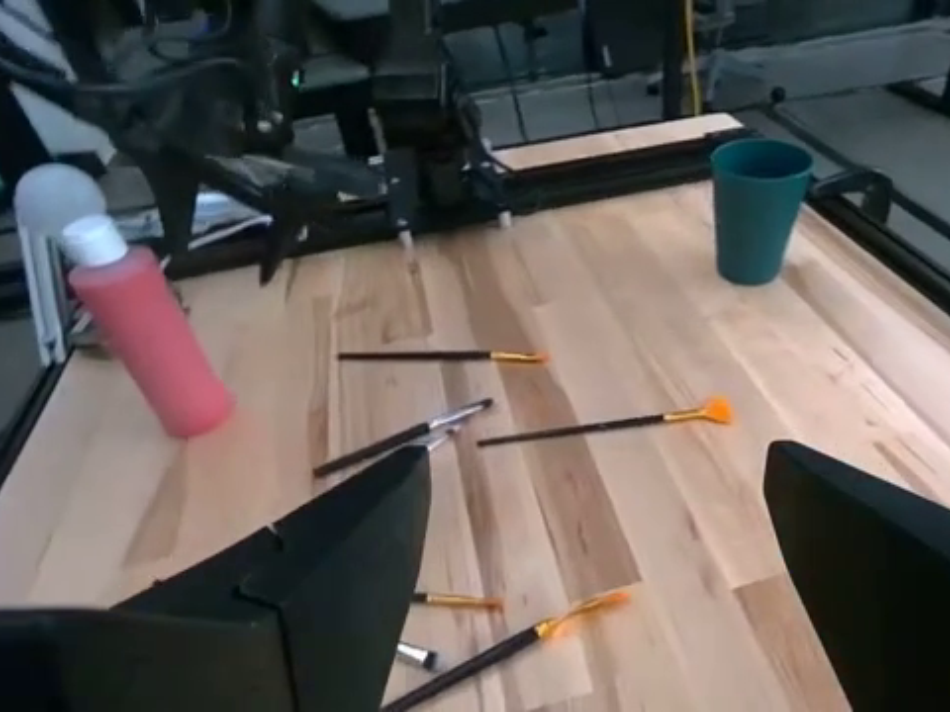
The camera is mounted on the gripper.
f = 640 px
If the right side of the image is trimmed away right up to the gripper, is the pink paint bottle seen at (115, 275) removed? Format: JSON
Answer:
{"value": "no"}
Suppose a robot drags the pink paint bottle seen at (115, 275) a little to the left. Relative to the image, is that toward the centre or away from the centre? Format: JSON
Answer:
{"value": "away from the centre"}
